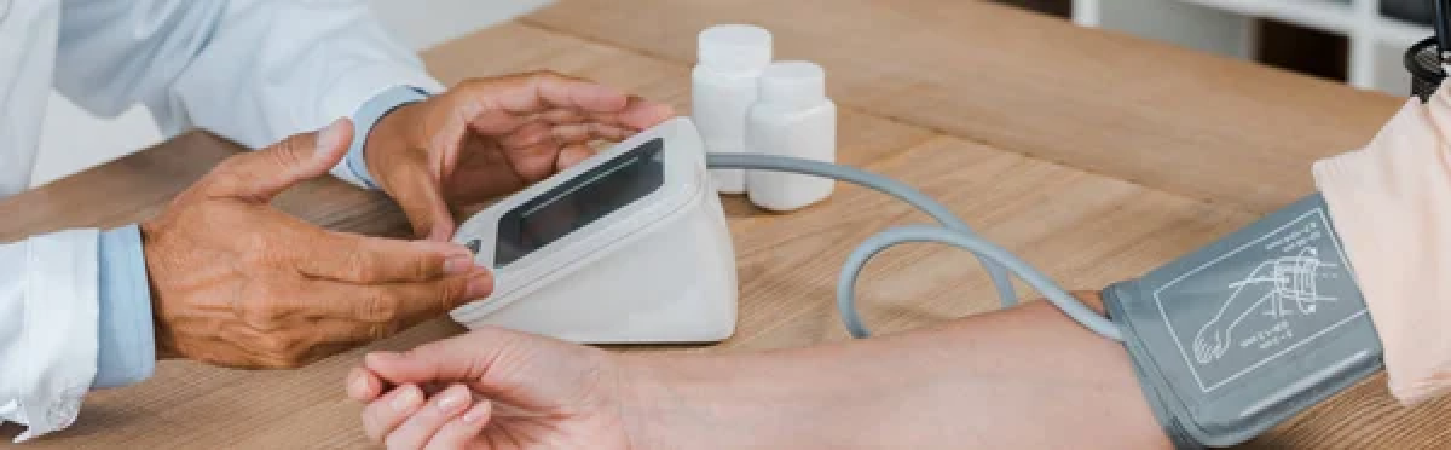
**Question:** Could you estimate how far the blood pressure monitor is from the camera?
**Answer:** 4.9 feet.

